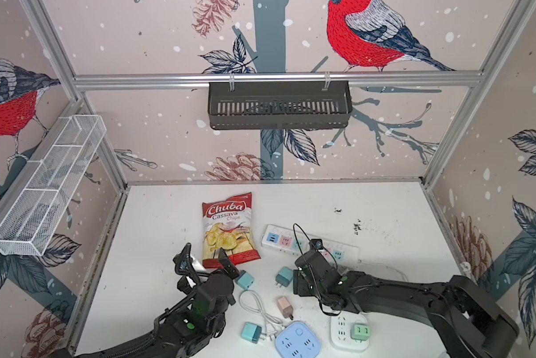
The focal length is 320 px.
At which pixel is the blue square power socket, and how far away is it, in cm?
(297, 343), 82.6 cm
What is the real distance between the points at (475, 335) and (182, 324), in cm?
48.8
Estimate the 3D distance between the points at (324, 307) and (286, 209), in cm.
37.2
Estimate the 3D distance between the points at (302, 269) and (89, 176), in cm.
78.5
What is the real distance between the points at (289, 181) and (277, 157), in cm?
12.2
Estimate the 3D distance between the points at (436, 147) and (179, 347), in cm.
108.3
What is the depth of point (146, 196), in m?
1.202
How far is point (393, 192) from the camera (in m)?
1.210
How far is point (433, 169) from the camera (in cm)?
120.4
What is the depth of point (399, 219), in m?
1.116
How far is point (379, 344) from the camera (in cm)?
85.2
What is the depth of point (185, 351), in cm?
60.1
